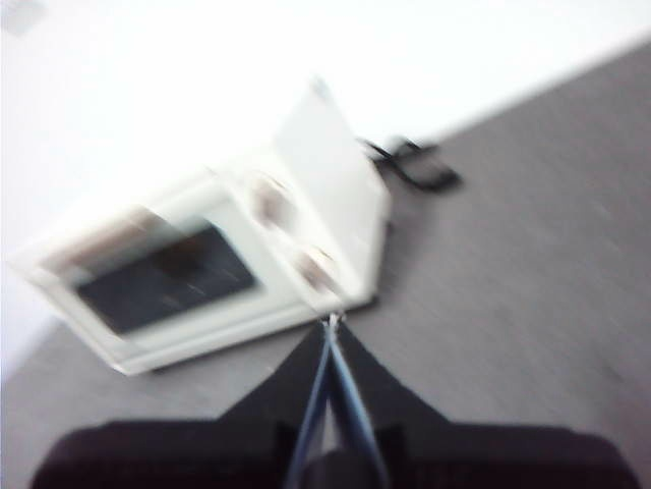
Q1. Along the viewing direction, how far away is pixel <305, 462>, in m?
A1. roughly 0.09 m

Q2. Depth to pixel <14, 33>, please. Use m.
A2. roughly 0.74 m

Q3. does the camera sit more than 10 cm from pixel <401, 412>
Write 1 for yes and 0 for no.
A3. 0

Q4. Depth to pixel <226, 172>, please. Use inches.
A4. roughly 15 in

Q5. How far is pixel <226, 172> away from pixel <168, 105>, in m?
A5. roughly 0.47 m

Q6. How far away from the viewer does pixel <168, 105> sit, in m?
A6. roughly 0.78 m

